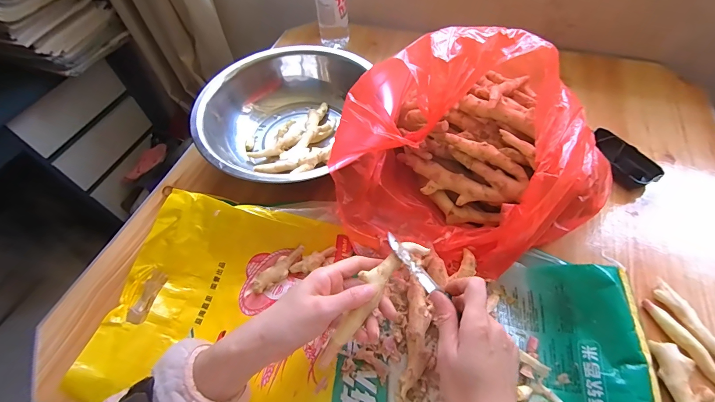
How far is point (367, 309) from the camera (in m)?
0.333
